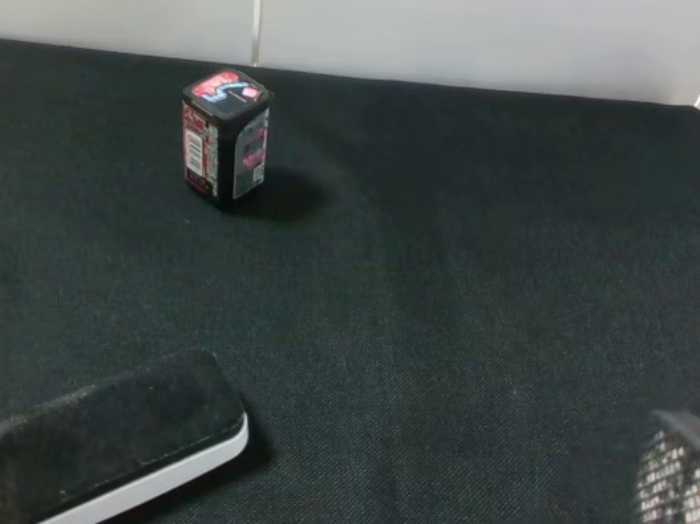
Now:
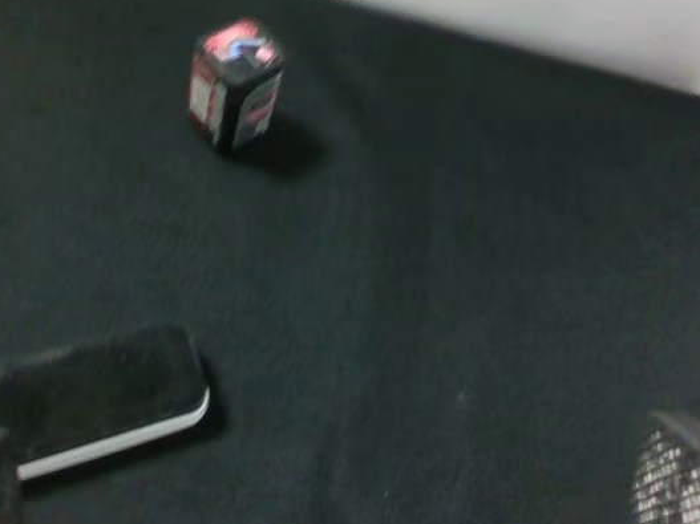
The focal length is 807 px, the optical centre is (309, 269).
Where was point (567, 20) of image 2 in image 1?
[529, 55]
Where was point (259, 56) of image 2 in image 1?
[246, 93]
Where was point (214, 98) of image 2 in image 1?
[208, 144]
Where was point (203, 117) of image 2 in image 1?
[200, 170]
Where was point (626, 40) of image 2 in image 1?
[589, 63]
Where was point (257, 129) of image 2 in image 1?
[253, 177]
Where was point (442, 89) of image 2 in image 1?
[426, 129]
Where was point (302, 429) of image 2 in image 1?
[354, 447]
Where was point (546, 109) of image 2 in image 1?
[530, 132]
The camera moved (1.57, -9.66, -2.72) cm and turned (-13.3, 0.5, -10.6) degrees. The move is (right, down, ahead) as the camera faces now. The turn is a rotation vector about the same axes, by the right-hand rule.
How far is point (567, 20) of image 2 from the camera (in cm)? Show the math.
Same point in image 1: (529, 55)
Lens distortion: small
Corrected for the turn = (529, 55) rotated by (13.3, -0.5, 10.6) degrees = (598, -111)
Disparity in y = -111 - 20 = -131 px
Pixels from centre = -111 - 269 = -380 px
Depth = (focal length * move down - pixels from centre * move ahead) / disparity = (807 * (-9.66) - (-380) * (-2.72)) / (-131) = (-7795.62 - 1033.6) / (-131) = -8829.22 / (-131) = 67.4 cm
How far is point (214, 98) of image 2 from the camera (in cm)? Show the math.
Same point in image 1: (208, 144)
Lens distortion: small
Corrected for the turn = (208, 144) rotated by (13.3, -0.5, 10.6) degrees = (238, -77)
Disparity in y = -77 - 98 = -175 px
Pixels from centre = -77 - 269 = -346 px
Depth = (focal length * move down - pixels from centre * move ahead) / disparity = (807 * (-9.66) - (-346) * (-2.72)) / (-175) = (-7795.62 - 941.12) / (-175) = -8736.74 / (-175) = 49.9 cm
